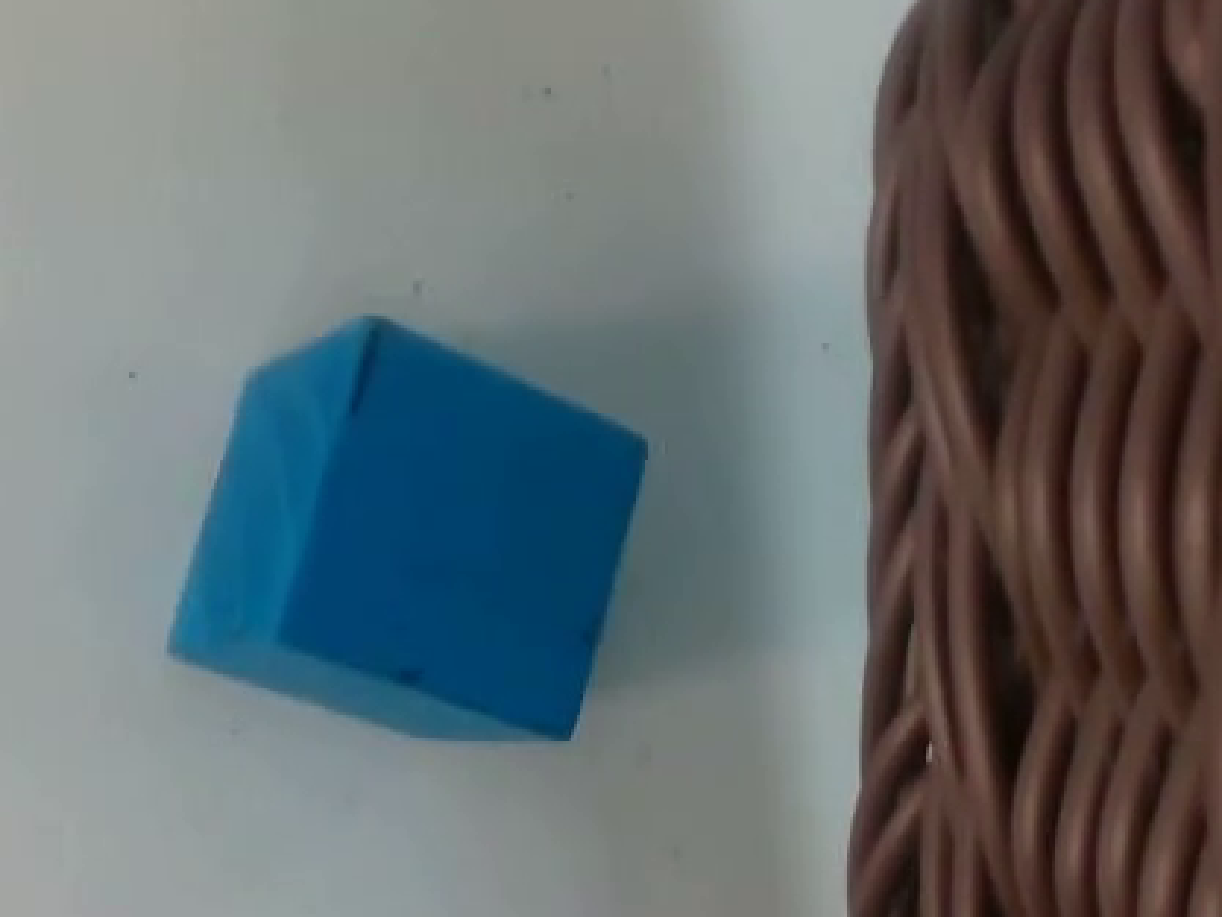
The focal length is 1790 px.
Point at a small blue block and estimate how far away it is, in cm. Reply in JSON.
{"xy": [417, 522], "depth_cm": 26.2}
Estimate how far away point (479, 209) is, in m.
0.32
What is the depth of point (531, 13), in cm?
32.9
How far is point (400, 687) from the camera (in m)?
0.26
